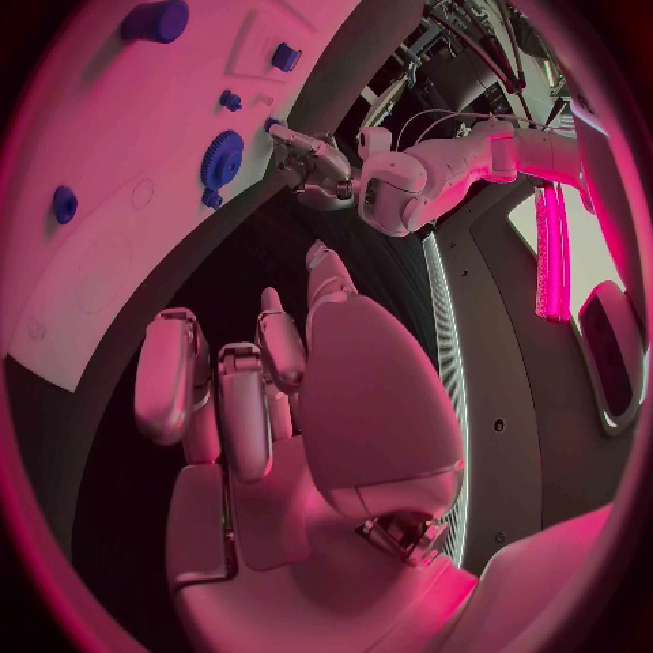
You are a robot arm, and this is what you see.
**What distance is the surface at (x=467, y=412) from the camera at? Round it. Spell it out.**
One hundred thirteen centimetres

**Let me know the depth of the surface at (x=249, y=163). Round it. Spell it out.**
Twenty-three centimetres

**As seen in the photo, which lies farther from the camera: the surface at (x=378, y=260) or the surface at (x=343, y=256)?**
The surface at (x=378, y=260)

